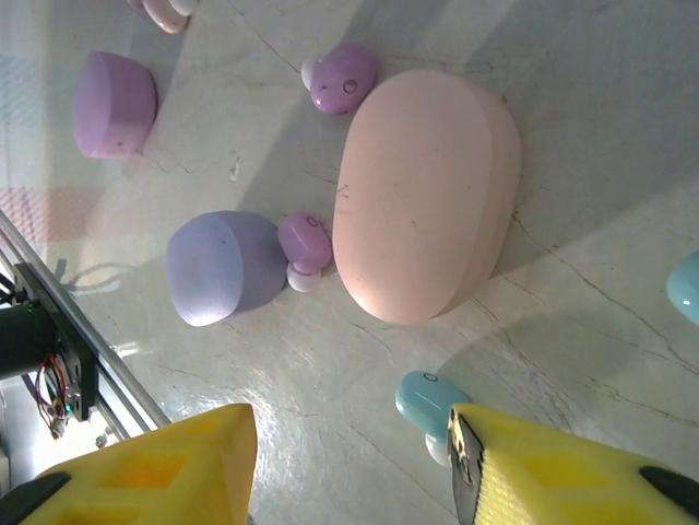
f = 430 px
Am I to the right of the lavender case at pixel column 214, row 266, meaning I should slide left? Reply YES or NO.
YES
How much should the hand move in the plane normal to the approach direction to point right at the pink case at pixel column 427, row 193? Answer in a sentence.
Shift 0.6 inches to the right and 1.8 inches up.
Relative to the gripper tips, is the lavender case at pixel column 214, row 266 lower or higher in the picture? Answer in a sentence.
The lavender case at pixel column 214, row 266 is higher in the picture.
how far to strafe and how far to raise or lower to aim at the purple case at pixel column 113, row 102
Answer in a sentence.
Move 4.4 inches to the left and 2.1 inches up.
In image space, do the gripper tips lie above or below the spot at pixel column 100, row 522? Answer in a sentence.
The gripper tips appear above the spot at pixel column 100, row 522 in the image.
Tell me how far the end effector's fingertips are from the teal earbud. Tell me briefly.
Approximately 1.3 inches.
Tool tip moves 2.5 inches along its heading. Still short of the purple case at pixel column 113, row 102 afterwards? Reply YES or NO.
YES
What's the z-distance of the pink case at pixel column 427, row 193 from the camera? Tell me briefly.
Looks like 3.6 inches.
